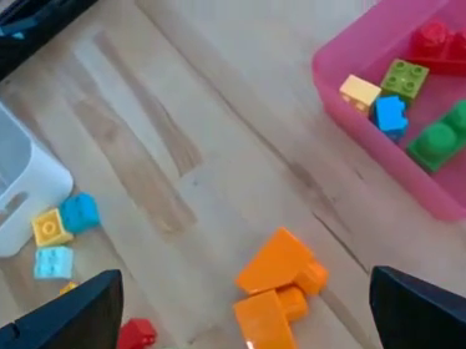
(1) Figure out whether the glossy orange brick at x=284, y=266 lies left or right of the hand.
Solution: Right.
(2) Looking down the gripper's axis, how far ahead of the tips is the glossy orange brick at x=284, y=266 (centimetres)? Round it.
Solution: 21 centimetres.
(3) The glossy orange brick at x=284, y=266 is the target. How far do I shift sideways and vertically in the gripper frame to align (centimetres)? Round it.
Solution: Right: 4 centimetres, then down: 10 centimetres.
